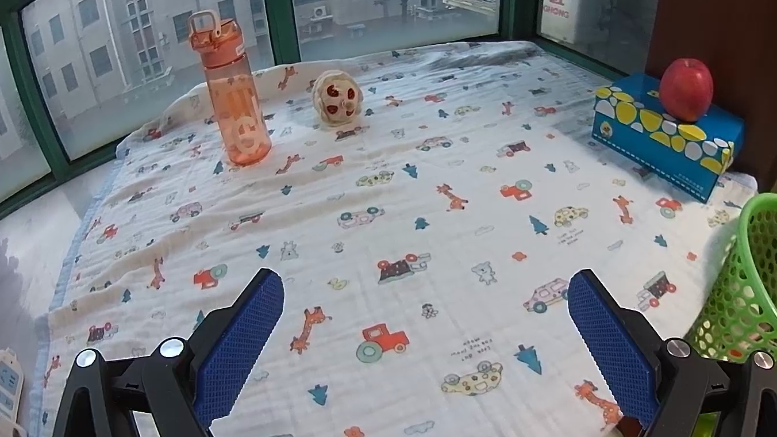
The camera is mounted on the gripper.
- width of the small round toy: 8.0 centimeters
- nearest to cam (the small round toy|the patterned cloth): The patterned cloth
- the patterned cloth at pixel column 400, row 203 → the small round toy at pixel column 338, row 100 length: 21.8 centimeters
